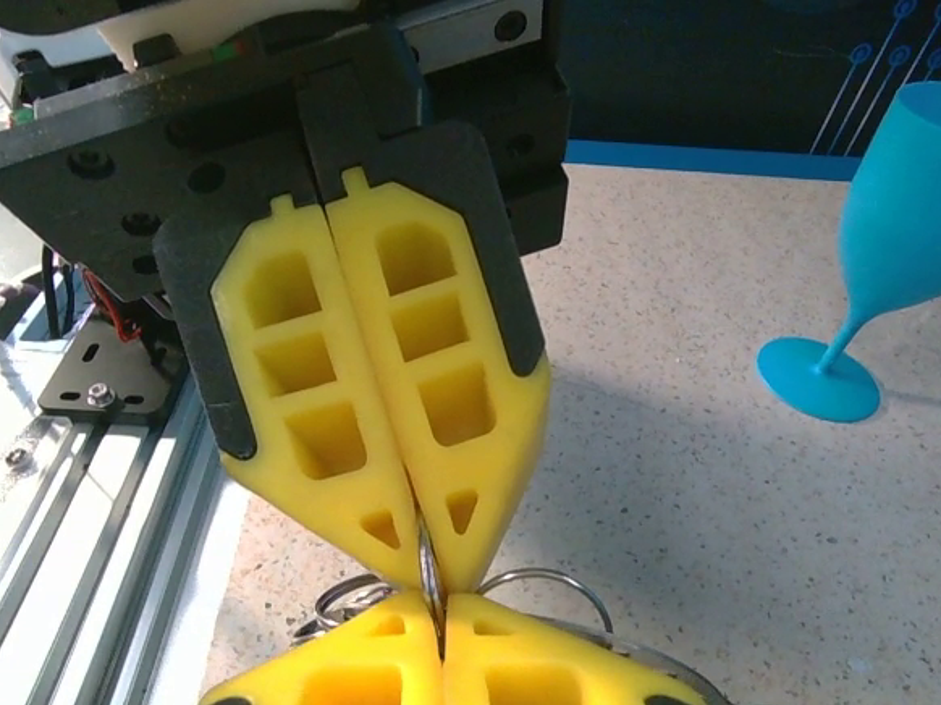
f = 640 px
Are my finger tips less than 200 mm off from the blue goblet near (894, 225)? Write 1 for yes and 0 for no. 0
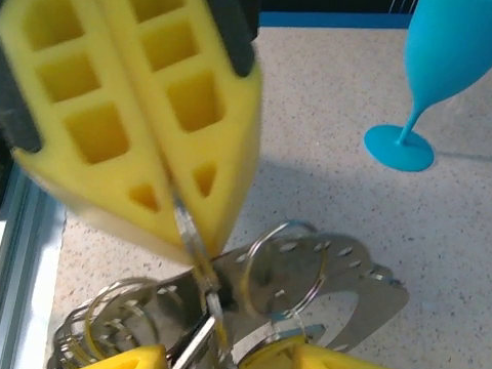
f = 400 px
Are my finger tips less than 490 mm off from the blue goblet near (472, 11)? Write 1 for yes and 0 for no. 1
